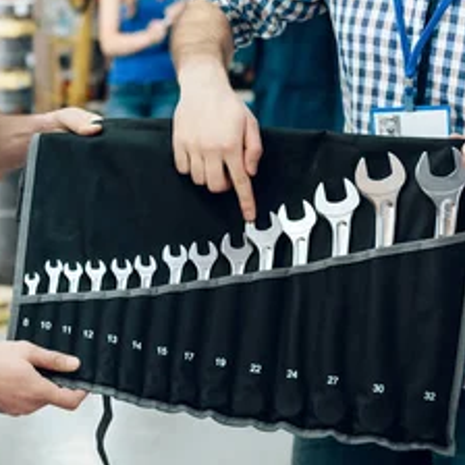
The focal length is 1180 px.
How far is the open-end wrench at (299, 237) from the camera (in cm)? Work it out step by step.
Opposite edges: (283, 205), (301, 265)
Real size across the view: about 8.0 cm
Apparent size = sqrt((301 - 283)^2 + (265 - 205)^2) = 63 px
Depth = focal length * real size / apparent size = 1180 * 8.0 / 63 = 149.8 cm
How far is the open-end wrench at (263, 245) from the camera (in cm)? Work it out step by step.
Opposite edges: (250, 222), (268, 270)
Real size across the view: about 6.6 cm
Apparent size = sqrt((268 - 250)^2 + (270 - 222)^2) = 51 px
Depth = focal length * real size / apparent size = 1180 * 6.6 / 51 = 152.7 cm
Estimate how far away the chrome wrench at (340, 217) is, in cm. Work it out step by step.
Opposite edges: (322, 183), (335, 257)
Real size across the view: about 9.5 cm
Apparent size = sqrt((335 - 322)^2 + (257 - 183)^2) = 75 px
Depth = focal length * real size / apparent size = 1180 * 9.5 / 75 = 149.5 cm
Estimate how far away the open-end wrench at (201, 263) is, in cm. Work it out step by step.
Opposite edges: (208, 242), (208, 279)
Real size across the view: about 4.9 cm
Apparent size = 279 - 242 = 37 px
Depth = focal length * real size / apparent size = 1180 * 4.9 / 37 = 156.3 cm
